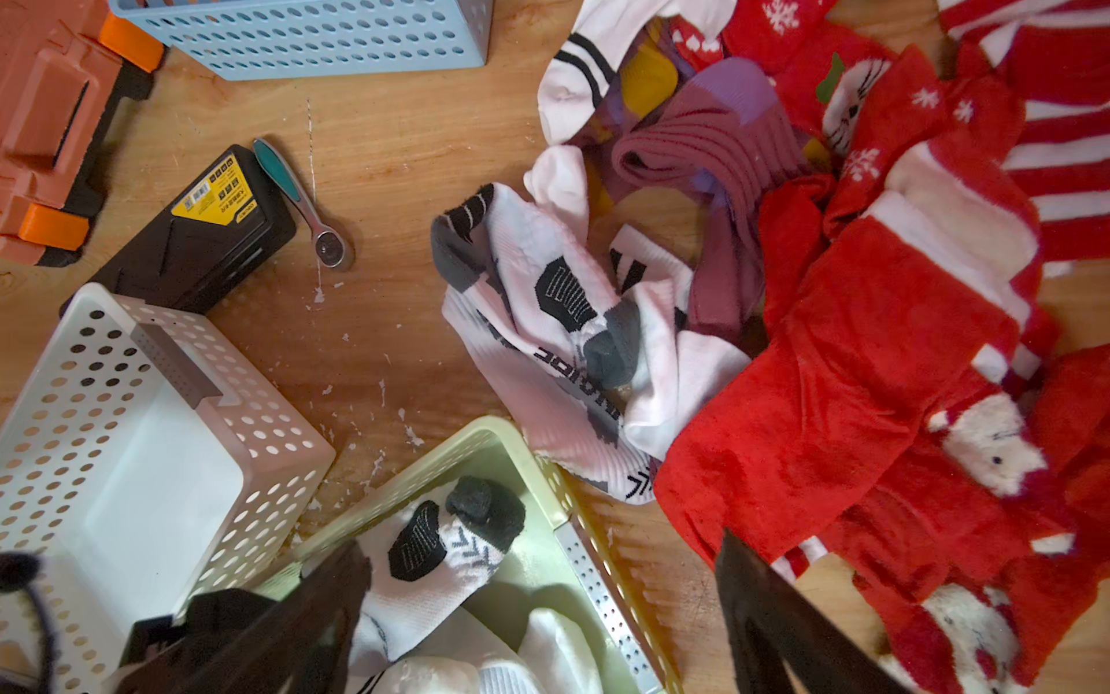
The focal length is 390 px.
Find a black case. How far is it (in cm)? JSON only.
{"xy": [182, 261], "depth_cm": 34.5}
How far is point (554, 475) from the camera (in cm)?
25.7
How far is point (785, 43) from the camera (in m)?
0.235
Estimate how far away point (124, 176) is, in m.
0.405
